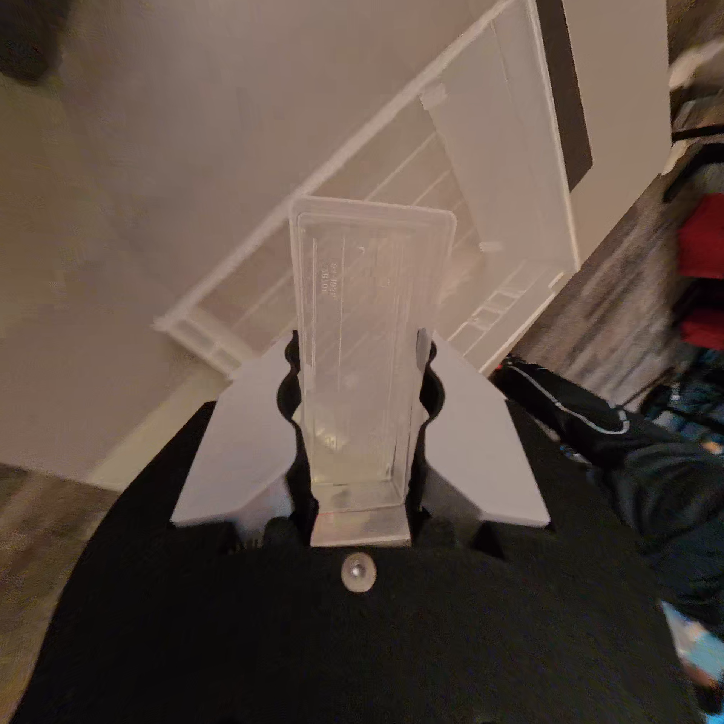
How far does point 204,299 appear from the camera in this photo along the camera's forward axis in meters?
0.250

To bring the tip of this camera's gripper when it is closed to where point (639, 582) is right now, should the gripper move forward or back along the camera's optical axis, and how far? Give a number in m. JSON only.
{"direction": "back", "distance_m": 0.100}

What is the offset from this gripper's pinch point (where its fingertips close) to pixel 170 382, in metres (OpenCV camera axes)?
(-0.166, 0.033, 0.110)

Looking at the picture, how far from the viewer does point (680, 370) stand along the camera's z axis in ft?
9.448

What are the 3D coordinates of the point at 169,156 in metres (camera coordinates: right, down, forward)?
(-0.132, -0.140, 0.207)

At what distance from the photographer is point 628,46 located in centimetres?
34.1

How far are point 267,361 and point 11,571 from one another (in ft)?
4.773

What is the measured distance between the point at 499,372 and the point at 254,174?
4.586 ft

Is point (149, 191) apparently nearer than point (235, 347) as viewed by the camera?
Yes

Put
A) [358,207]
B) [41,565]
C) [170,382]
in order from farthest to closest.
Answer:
1. [41,565]
2. [170,382]
3. [358,207]

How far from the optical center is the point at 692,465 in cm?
82.7

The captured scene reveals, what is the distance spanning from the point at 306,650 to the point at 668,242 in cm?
271.8

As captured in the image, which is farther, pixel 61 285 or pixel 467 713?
pixel 61 285

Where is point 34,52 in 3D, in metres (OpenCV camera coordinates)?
(-0.180, -0.170, 0.167)

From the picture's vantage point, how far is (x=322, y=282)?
0.130 meters

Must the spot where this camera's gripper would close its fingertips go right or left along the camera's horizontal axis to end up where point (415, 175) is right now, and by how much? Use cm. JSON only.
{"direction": "right", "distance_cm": 5.0}

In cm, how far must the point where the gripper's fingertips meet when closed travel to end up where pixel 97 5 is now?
23.8

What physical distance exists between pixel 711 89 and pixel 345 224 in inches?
92.07

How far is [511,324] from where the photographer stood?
293 mm

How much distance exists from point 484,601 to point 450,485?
0.023m

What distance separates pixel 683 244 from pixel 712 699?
2.299 metres

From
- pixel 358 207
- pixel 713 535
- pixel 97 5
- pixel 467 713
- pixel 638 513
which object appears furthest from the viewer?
pixel 638 513

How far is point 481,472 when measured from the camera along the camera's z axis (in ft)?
0.230

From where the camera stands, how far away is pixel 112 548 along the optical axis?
56 millimetres

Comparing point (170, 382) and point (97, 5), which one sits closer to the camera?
point (97, 5)

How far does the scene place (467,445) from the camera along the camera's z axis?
7.7cm

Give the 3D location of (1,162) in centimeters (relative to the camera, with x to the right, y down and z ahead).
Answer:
(-20.9, -11.6, 17.6)
